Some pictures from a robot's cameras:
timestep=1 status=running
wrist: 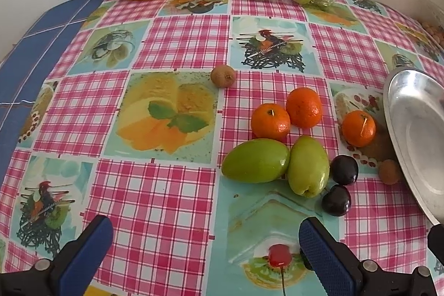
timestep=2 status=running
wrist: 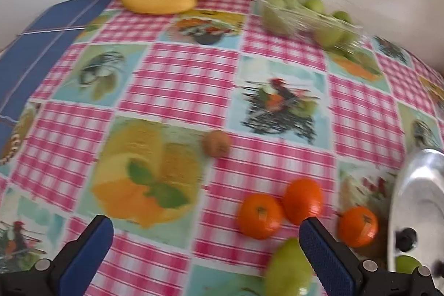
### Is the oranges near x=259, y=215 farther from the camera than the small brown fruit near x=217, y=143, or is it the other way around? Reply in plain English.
The small brown fruit is further.

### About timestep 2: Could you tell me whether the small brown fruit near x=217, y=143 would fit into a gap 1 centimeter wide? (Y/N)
N

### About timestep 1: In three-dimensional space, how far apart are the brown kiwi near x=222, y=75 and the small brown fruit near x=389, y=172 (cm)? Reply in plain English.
About 19.7 centimeters, straight-line.

